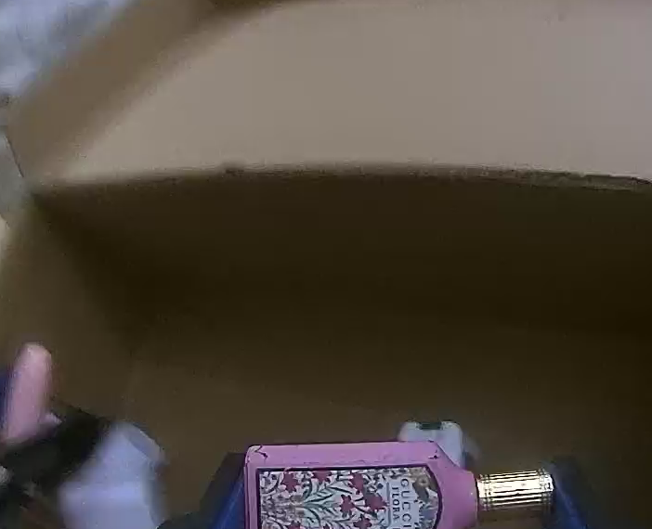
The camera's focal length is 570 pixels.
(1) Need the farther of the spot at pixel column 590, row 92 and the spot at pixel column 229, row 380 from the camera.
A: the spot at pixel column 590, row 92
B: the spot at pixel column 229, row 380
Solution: B
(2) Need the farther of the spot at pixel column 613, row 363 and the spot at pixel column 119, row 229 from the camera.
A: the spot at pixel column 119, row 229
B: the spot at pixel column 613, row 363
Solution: A
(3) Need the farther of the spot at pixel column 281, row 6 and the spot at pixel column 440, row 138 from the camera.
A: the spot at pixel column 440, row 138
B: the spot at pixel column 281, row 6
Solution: B
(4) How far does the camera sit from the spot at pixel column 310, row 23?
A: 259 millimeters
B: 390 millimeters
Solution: A
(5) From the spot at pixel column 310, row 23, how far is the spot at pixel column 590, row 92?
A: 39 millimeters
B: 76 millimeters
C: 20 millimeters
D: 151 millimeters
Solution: D
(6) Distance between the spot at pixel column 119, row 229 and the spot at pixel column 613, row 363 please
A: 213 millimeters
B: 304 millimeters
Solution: A
